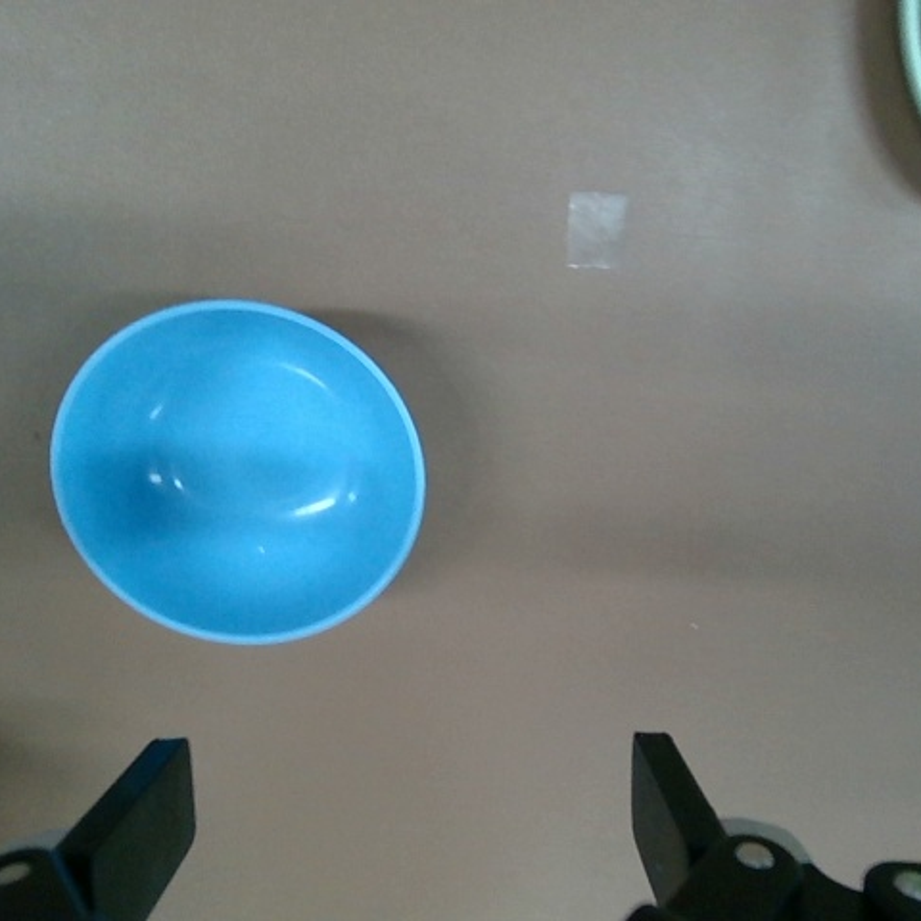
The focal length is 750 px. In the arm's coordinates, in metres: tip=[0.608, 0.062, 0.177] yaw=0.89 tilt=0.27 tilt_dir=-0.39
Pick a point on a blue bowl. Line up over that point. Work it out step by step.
Blue bowl: pixel (240, 480)
Spot straight below the gripper: (407, 518)
Error right in the picture ≈ -0.071 m
Error up in the picture ≈ 0.003 m
Picture right, in the arm's axes = (cos(yaw), sin(yaw)) = (cos(0.89), sin(0.89)) = (0.629, 0.777)
Picture up, in the arm's axes = (-sin(yaw), cos(yaw)) = (-0.777, 0.629)
Move = error right × picture right + error up × picture up = -0.071 × (0.629, 0.777) + 0.003 × (-0.777, 0.629) = (-0.047, -0.053) m
Target = tip + move = (0.608, 0.062) + (-0.047, -0.053) = (0.561, 0.009) m
Length of the move = √((-0.047)² + (-0.053)²) = 0.071 m
Lined up before the move (within 0.02 m)? 0.071 ≥ 0.02, so no
